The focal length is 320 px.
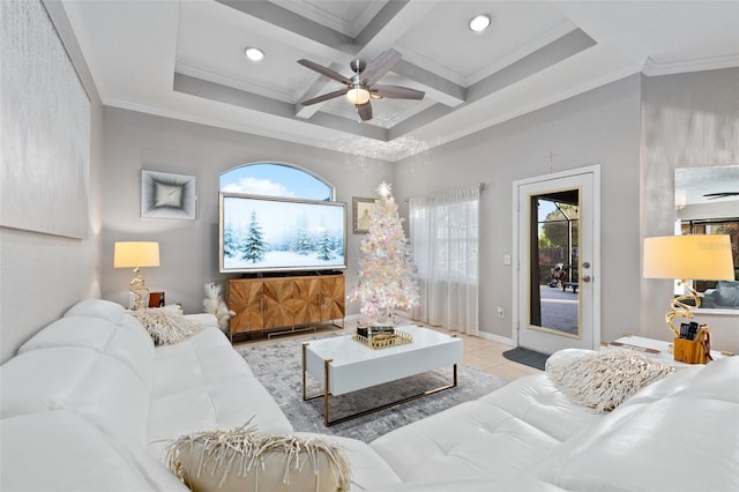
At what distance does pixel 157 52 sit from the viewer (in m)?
2.72

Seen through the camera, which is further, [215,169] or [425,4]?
[215,169]

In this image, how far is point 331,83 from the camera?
11.7 ft

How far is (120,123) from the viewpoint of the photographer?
3.63 meters

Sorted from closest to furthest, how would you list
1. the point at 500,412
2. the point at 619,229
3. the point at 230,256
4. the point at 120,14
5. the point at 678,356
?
the point at 500,412, the point at 678,356, the point at 120,14, the point at 619,229, the point at 230,256

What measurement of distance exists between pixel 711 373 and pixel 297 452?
3.85ft

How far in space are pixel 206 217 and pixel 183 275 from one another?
0.78 m

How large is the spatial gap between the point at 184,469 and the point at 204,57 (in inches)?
148

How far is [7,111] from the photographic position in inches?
45.3

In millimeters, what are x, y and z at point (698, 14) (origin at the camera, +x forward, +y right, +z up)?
(2285, 2341, 1650)

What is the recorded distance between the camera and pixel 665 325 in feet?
9.34

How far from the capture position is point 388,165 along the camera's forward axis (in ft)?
19.0

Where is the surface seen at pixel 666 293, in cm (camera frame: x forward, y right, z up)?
(286, 265, -43)

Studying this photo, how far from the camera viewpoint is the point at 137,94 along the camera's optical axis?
344 cm

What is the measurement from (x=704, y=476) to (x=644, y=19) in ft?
10.2

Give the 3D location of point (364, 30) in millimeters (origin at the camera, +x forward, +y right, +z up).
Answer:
(2797, -45, 1878)

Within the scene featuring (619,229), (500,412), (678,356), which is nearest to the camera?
(500,412)

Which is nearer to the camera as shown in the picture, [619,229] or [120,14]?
[120,14]

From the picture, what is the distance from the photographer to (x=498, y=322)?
13.5ft

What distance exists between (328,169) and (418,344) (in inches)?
133

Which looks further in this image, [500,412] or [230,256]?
[230,256]

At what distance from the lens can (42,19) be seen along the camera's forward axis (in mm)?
1567

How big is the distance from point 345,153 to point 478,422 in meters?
4.59
